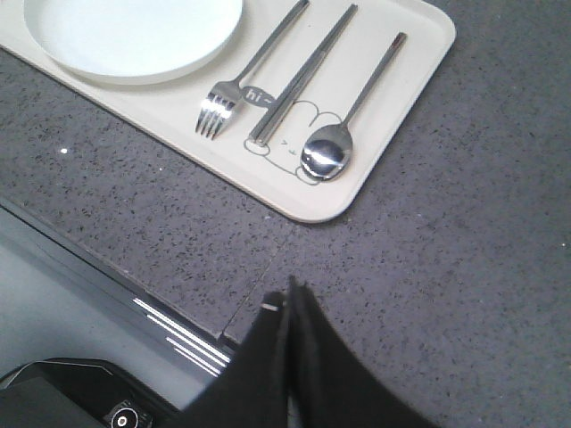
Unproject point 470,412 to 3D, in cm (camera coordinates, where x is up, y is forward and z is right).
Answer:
(-12.5, 26.5, 11.3)

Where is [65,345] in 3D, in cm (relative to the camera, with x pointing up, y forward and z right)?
(-32.2, 100.6, -49.3)

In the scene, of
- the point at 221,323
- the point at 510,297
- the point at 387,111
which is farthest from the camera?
the point at 387,111

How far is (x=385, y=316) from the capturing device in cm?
28.9

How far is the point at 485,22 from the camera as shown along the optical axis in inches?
16.97

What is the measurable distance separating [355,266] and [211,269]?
98 millimetres

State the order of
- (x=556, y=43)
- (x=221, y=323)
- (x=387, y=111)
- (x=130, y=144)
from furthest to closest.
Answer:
(x=556, y=43)
(x=387, y=111)
(x=130, y=144)
(x=221, y=323)

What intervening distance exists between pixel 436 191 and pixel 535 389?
14.5 centimetres

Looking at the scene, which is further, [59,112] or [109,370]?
[109,370]

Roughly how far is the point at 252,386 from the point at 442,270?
0.263 meters

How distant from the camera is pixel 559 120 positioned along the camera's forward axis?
0.379 m

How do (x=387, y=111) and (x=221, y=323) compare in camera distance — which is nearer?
(x=221, y=323)

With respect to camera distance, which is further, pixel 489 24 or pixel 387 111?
pixel 489 24

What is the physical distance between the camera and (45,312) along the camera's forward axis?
103.6 centimetres

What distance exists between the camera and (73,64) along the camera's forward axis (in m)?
0.358

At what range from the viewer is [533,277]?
12.16 inches

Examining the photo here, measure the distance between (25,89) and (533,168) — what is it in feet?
1.340

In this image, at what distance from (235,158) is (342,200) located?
0.087 metres

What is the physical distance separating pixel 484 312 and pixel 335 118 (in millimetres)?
182

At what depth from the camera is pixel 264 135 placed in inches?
13.54

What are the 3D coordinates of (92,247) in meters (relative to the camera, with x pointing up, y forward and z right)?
(-0.029, 0.296, -0.127)

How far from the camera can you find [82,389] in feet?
2.925

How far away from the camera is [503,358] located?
28.1cm
